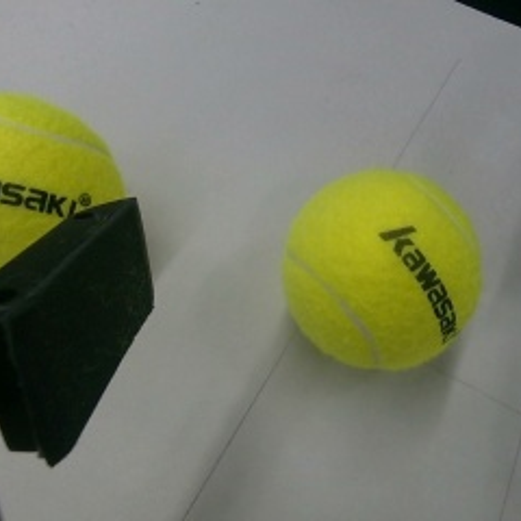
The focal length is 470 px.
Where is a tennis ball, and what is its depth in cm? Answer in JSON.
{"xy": [380, 259], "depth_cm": 13.0}
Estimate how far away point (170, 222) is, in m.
0.197
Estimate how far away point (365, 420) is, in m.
0.168
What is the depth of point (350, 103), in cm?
25.2
